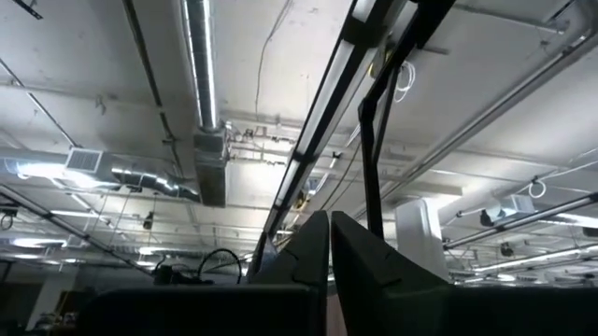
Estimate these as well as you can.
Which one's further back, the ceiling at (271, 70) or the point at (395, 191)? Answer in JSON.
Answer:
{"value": "point at (395, 191)"}
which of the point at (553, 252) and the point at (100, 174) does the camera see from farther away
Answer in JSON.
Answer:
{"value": "point at (553, 252)"}
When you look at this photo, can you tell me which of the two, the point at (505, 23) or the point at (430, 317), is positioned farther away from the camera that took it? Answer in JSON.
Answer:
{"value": "point at (505, 23)"}
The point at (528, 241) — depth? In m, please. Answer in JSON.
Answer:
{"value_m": 3.2}
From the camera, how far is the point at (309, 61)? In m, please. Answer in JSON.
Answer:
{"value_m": 1.4}
